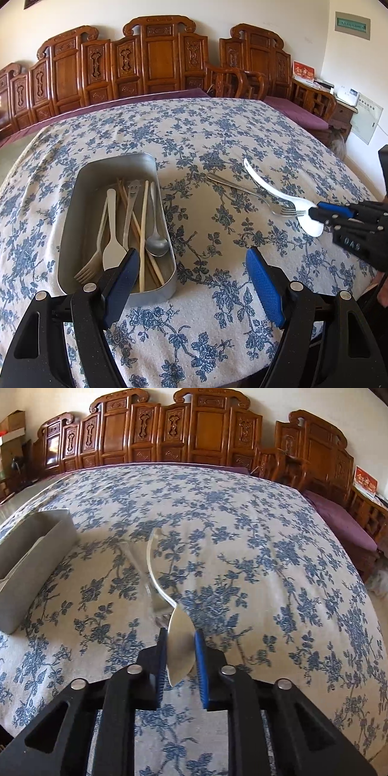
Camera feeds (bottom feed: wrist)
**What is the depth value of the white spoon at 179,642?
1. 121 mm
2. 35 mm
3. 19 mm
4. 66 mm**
1

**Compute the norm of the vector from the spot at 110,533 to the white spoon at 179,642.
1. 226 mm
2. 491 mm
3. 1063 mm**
1

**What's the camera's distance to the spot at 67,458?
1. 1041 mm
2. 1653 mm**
1

